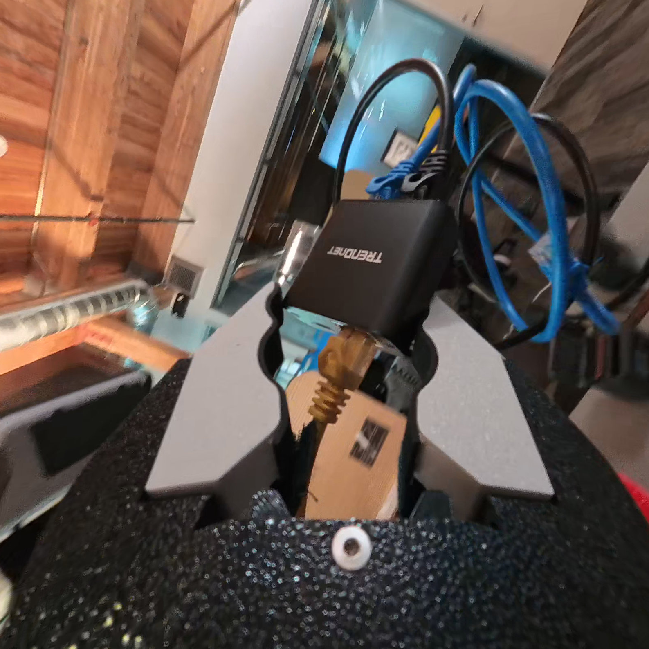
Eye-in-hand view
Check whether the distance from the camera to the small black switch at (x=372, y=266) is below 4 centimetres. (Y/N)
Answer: N
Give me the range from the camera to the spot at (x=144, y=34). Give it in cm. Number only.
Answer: 290.0
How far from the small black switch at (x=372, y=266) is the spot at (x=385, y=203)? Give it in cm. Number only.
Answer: 2.7
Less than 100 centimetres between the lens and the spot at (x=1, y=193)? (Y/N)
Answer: N
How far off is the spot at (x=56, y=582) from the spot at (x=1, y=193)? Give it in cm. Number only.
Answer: 335.3
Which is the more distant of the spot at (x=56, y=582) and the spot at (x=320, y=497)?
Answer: spot at (x=320, y=497)
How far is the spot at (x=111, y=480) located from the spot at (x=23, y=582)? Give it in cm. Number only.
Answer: 1.6
